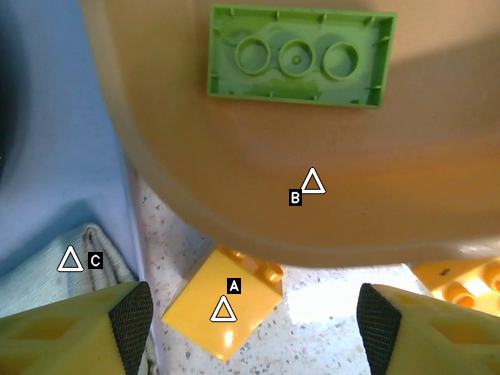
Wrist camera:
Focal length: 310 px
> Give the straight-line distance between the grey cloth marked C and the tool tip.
Approximately 0.082 m.
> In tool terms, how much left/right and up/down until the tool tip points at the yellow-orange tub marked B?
Right 0.023 m and up 0.019 m.
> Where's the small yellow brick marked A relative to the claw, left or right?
Left.
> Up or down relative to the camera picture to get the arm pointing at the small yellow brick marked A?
Down.
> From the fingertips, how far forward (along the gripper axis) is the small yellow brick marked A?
Approximately 0.014 m.
